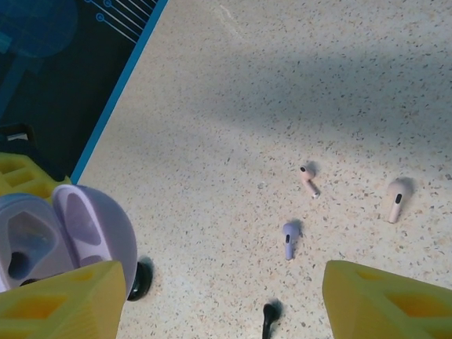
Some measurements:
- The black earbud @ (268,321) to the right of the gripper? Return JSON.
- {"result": true}
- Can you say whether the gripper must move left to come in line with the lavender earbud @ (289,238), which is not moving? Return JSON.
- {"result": false}
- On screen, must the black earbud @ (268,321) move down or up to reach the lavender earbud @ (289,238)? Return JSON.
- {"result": "up"}
